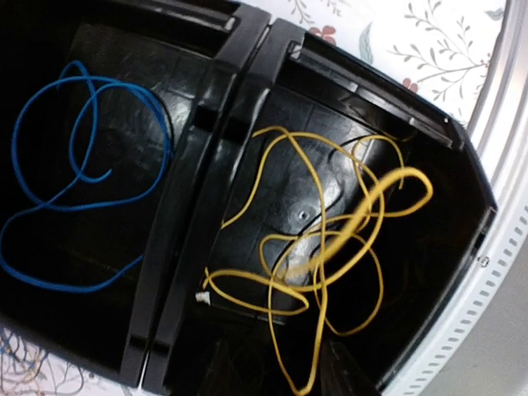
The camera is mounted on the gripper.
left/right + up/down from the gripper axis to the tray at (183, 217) Move 2.9 cm to the left and 4.5 cm up.
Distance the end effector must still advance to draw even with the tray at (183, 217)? About 1.6 cm.
